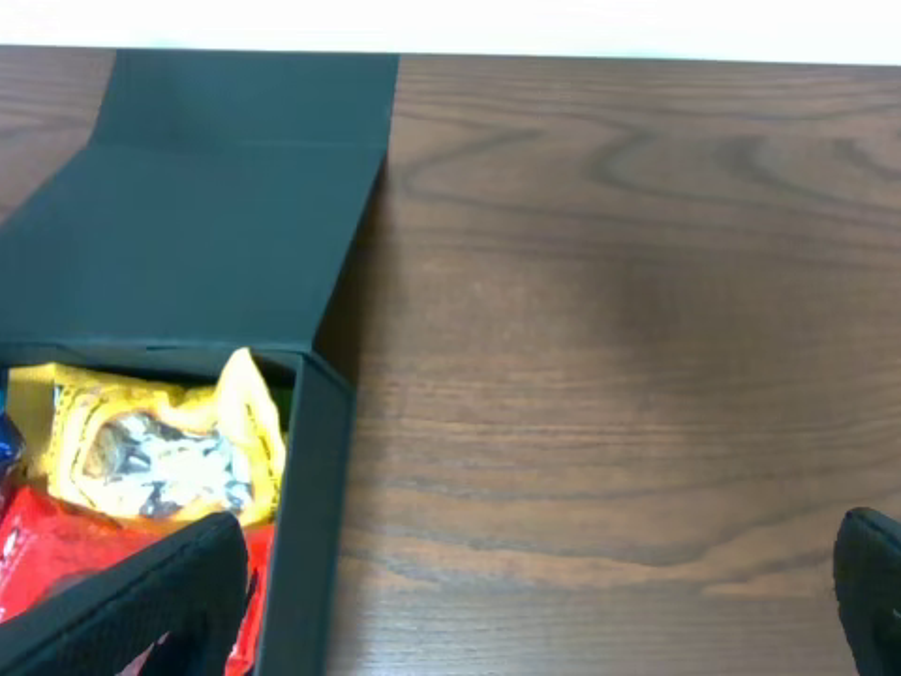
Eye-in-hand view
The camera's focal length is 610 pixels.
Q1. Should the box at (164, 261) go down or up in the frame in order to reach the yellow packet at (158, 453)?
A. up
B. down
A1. B

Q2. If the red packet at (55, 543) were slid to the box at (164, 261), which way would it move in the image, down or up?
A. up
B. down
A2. A

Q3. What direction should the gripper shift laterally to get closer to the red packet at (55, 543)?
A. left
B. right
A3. A

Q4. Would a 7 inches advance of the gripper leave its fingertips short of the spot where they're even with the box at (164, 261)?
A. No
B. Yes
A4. B

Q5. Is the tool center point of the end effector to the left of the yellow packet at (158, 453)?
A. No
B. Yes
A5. A

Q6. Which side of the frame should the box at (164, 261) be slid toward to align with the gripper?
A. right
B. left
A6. A

